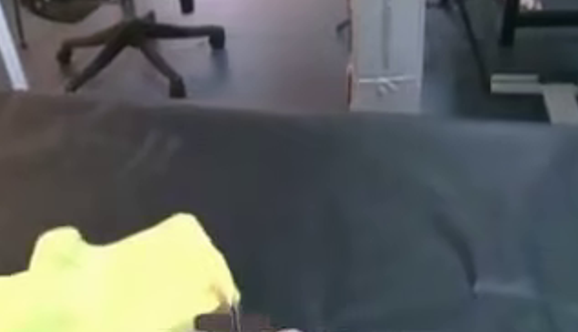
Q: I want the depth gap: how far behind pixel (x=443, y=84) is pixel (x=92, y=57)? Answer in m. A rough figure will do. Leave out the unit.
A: 0.3
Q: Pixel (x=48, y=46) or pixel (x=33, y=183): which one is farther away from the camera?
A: pixel (x=48, y=46)
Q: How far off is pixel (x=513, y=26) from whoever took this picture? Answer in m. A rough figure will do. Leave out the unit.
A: 2.0
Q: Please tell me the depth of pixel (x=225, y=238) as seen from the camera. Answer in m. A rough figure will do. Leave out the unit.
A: 0.3
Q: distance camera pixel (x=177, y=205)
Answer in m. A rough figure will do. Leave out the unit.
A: 0.3
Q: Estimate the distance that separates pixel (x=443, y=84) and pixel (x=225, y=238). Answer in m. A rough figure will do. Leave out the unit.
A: 1.7
